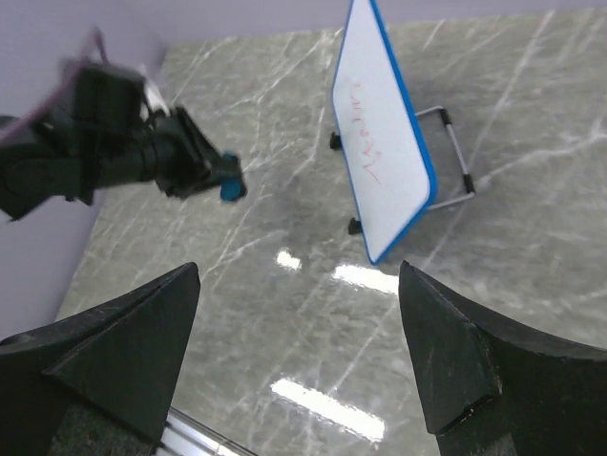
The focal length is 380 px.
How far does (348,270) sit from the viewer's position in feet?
1.750

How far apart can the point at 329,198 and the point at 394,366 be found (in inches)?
10.15

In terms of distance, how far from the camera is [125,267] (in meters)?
0.730

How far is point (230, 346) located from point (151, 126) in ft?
1.106

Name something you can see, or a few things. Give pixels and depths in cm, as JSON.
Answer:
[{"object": "eraser", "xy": [230, 189], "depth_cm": 52.5}]

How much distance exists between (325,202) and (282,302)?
0.166 m

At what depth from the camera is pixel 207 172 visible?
452mm

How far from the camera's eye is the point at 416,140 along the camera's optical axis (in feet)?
1.088

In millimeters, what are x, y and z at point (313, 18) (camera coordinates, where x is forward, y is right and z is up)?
(686, 19, 387)

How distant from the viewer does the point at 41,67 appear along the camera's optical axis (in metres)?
0.704

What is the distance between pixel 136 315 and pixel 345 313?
0.442 metres

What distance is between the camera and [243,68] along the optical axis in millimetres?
756

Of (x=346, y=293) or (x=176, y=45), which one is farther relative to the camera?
(x=176, y=45)

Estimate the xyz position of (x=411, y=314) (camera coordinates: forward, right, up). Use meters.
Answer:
(0.127, 0.037, -0.030)

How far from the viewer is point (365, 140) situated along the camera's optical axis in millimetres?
472

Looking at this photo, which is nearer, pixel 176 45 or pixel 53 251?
pixel 53 251

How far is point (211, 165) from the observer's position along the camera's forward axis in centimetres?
45.1

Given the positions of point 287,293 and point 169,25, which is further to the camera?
point 169,25
